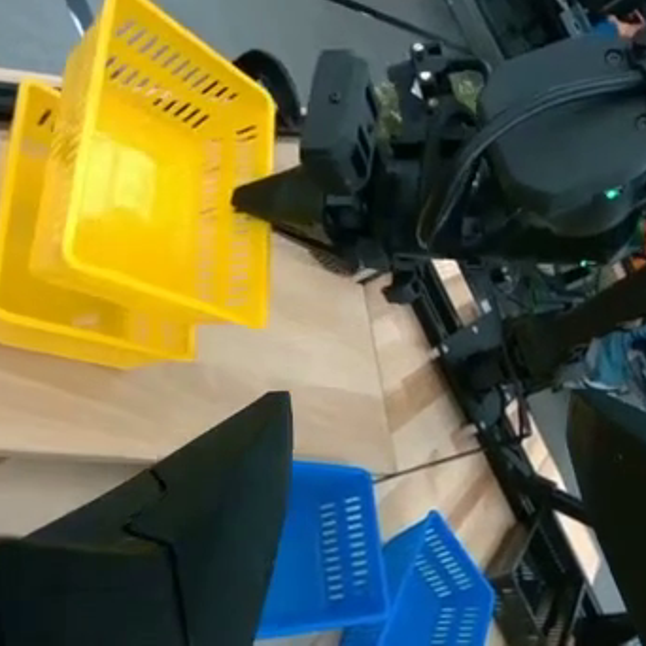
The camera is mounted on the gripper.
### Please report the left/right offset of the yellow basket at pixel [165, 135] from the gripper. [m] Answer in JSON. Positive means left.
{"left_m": 0.139}

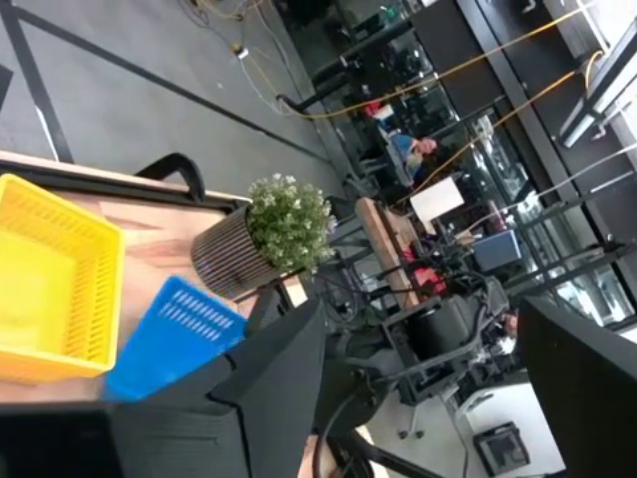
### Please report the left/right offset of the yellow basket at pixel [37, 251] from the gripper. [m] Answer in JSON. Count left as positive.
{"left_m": 0.335}

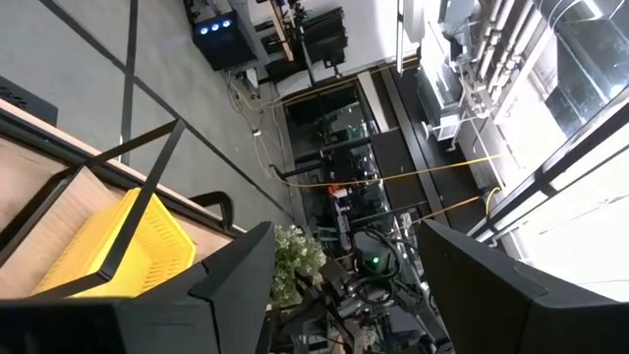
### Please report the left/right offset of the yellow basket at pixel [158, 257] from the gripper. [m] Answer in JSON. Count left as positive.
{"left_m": 0.211}

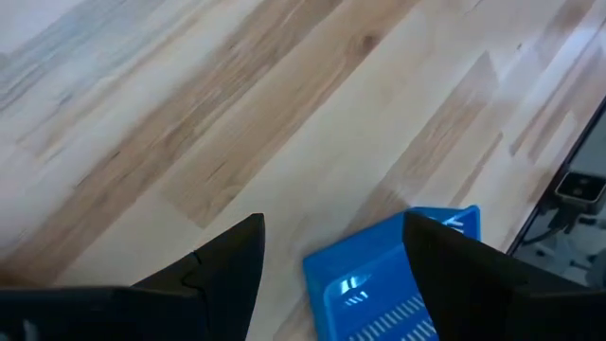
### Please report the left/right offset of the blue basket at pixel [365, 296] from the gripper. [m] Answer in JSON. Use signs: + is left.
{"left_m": -0.044}

